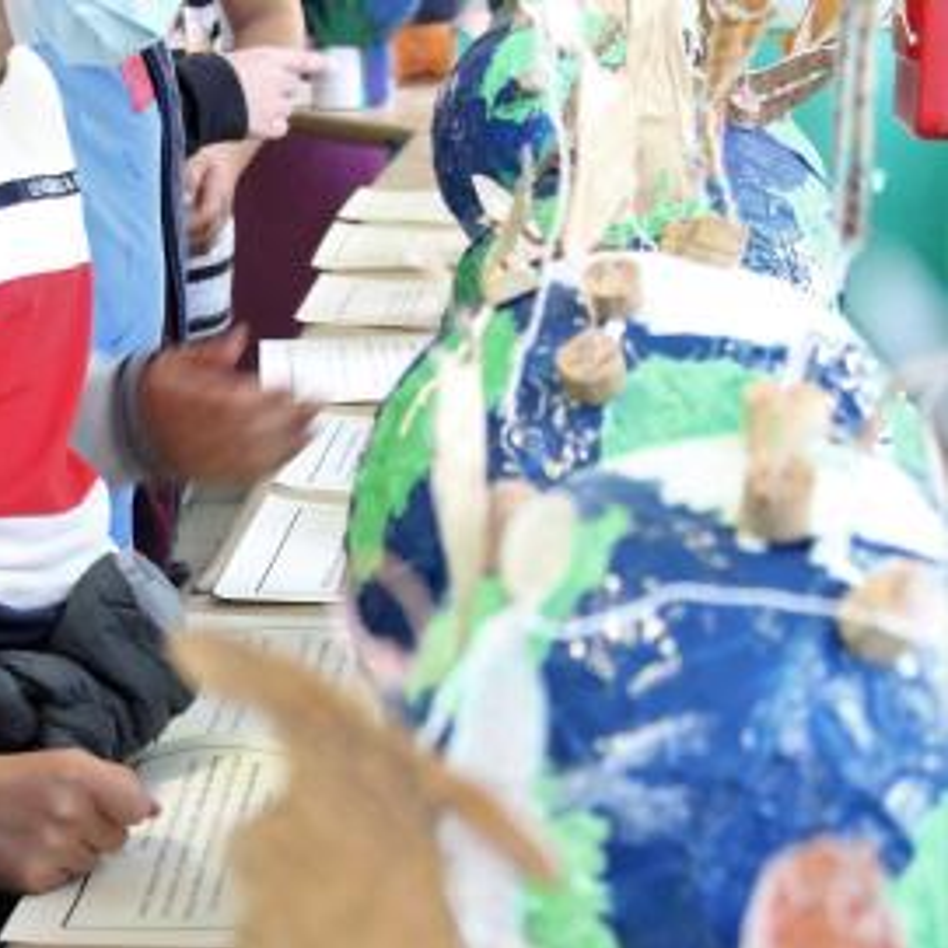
What distance separates the papier-mache sphere at (575, 435) from the camera? Roughly is fine. Tell me briefly. Answer: 1.9m from the camera.
